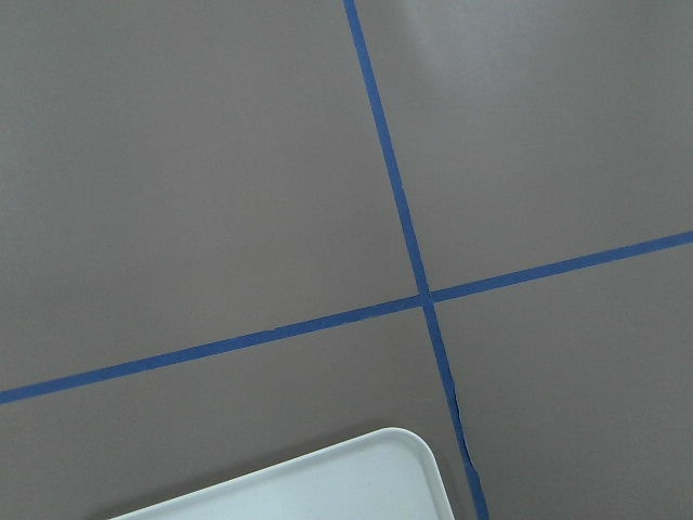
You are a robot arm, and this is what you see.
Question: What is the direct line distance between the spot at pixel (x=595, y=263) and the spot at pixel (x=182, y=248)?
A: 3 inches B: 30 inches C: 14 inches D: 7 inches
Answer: C

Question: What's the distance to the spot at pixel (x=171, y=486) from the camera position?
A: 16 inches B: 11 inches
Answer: A

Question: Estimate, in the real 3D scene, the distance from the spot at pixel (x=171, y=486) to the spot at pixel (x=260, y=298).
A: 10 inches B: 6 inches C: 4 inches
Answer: B

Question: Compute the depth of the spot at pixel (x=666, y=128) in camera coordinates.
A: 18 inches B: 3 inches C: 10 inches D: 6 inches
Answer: A

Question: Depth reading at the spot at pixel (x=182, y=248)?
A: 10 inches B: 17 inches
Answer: B

